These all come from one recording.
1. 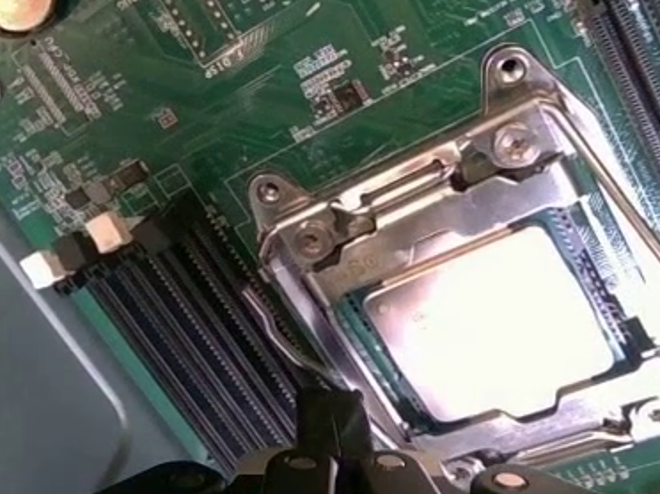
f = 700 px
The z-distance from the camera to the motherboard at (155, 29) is six inches.
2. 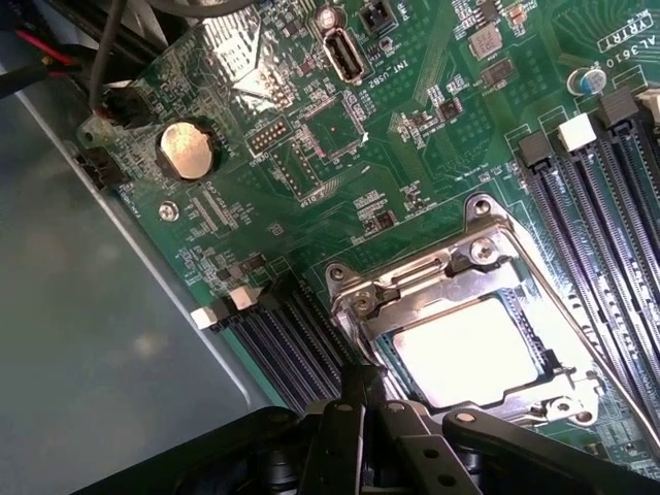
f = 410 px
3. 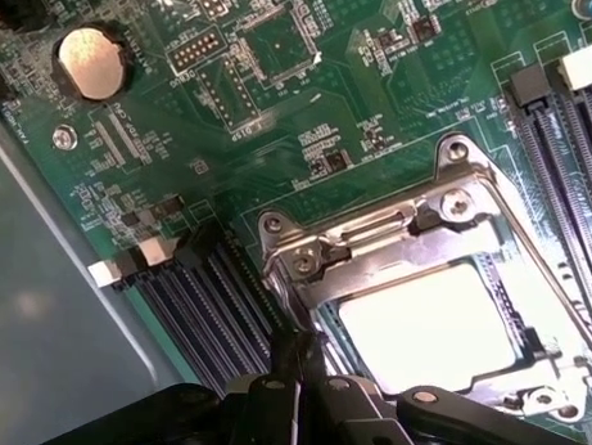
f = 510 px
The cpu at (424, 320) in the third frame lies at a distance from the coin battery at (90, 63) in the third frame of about five inches.
